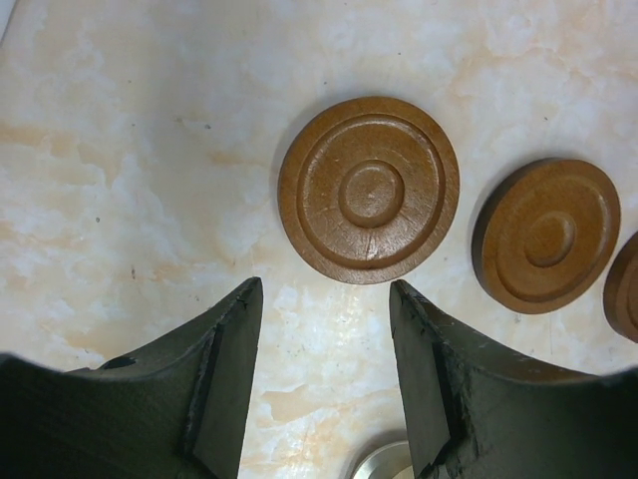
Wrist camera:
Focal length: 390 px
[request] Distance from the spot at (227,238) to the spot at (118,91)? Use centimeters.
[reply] approx. 9.2 cm
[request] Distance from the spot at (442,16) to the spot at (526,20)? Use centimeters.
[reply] approx. 5.4 cm
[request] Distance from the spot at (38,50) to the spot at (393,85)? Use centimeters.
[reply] approx. 17.7 cm
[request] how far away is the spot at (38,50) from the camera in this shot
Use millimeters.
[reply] approx. 180 mm
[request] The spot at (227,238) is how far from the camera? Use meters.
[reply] approx. 0.224 m
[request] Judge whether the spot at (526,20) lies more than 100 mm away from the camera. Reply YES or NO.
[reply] YES
